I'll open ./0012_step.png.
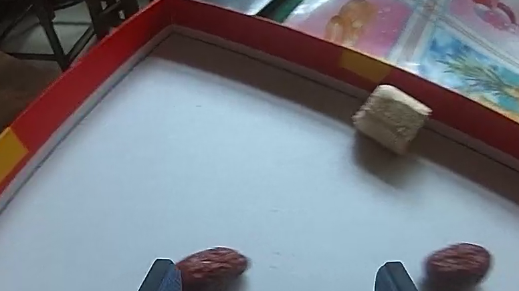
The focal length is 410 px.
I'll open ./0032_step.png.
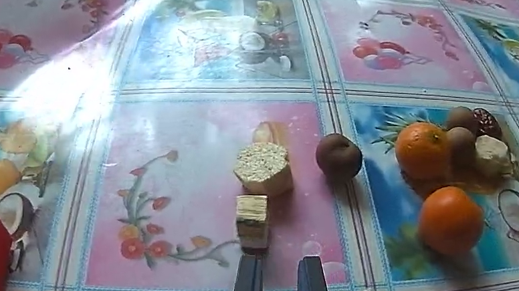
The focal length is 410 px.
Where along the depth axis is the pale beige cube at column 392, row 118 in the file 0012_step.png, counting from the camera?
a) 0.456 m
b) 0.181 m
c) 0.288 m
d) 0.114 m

b) 0.181 m

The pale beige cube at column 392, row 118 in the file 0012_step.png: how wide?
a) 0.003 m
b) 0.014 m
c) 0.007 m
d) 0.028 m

d) 0.028 m

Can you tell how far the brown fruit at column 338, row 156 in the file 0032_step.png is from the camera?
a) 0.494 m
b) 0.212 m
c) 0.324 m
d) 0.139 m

b) 0.212 m

